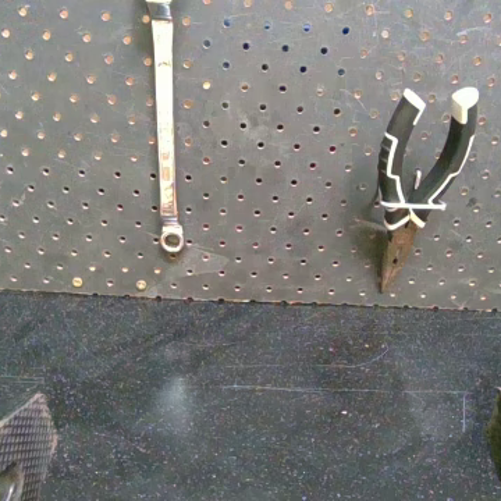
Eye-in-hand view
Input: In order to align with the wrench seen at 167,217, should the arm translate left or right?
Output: Left.
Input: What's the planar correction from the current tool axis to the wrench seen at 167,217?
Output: 8.7 centimeters left and 5.8 centimeters down.
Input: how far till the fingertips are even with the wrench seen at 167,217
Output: Roughly 24.8 centimeters.
